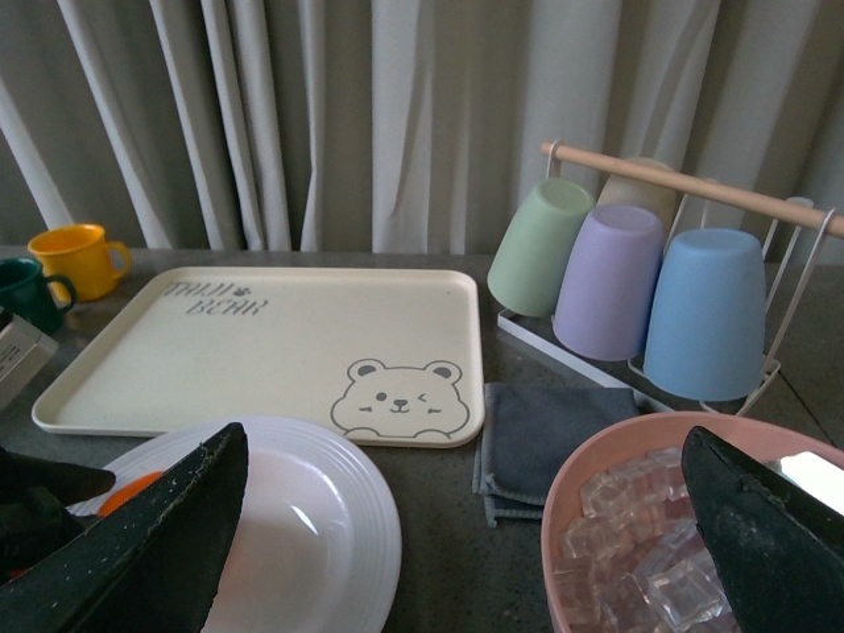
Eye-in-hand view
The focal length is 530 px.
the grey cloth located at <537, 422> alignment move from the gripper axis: right 8.1 cm / down 20.3 cm
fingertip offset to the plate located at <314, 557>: left 7.5 cm / down 21.8 cm / forward 13.2 cm
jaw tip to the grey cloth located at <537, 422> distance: 32.5 cm
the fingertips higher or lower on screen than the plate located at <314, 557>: higher
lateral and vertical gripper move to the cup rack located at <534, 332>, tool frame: right 10.2 cm / down 20.0 cm
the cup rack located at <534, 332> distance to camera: 52.1 cm
